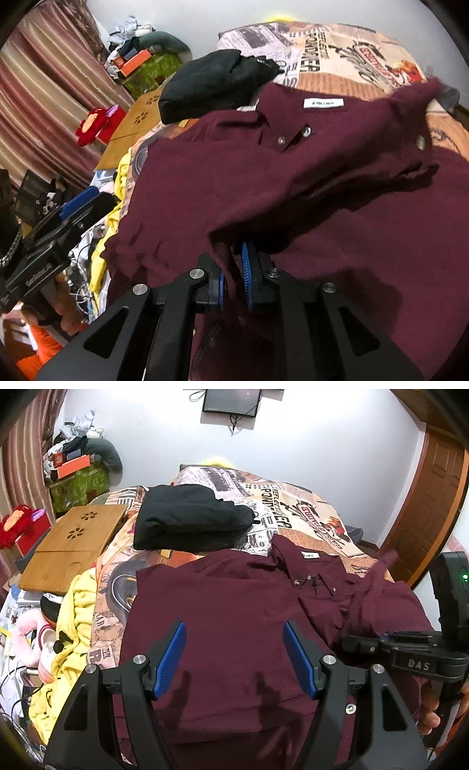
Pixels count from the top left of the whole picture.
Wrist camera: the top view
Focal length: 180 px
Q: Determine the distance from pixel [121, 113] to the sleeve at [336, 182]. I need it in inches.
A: Roughly 50.0 in
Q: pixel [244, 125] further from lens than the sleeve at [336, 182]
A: Yes
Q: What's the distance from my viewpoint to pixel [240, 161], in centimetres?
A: Roughly 21.6 cm
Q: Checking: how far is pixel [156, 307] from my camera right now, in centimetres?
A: Roughly 6.2 cm
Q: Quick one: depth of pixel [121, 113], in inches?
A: Roughly 37.8 in
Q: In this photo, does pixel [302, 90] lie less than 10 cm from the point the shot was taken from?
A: No
